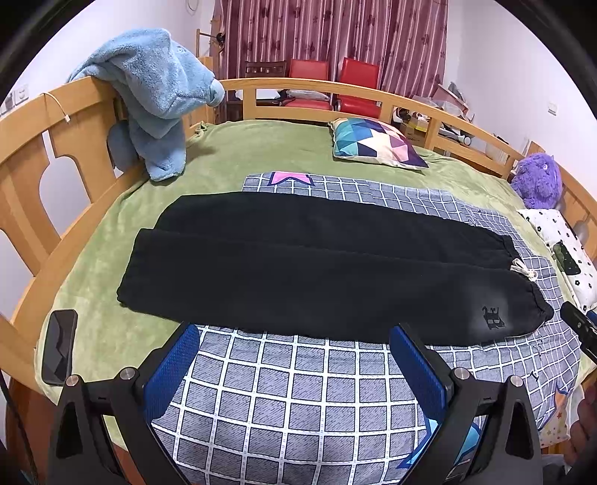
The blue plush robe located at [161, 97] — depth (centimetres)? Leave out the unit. 38.9
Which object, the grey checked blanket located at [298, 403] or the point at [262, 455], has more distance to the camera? grey checked blanket located at [298, 403]
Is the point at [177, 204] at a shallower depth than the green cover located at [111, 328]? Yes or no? No
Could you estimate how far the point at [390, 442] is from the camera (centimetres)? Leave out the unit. 19.4
